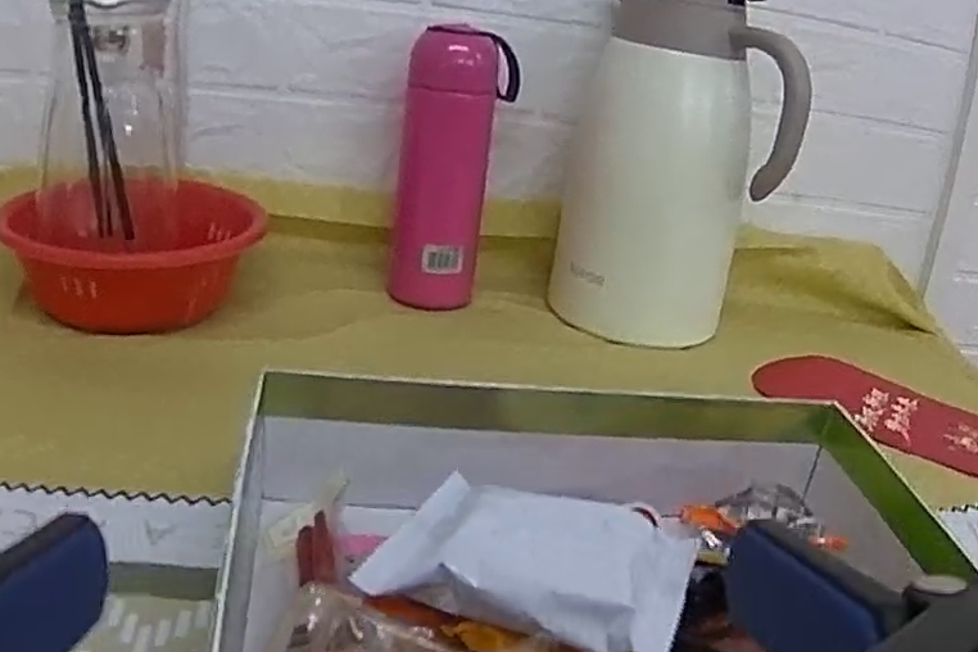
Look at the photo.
**Consider the cream thermos jug @ column 656, row 159. Is the green box @ column 393, row 438 to its right or its left in the image? Answer in JSON.**
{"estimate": "left"}

**Which way, closer to the camera or farther from it, must the pink bottle @ column 449, row 96 be carried to arrive at the green box @ column 393, row 438? Answer in JSON.**
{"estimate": "closer"}

**Along the horizontal axis of the image, is the cream thermos jug @ column 656, row 159 left or right of the pink bottle @ column 449, row 96? Answer in JSON.**
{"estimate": "right"}

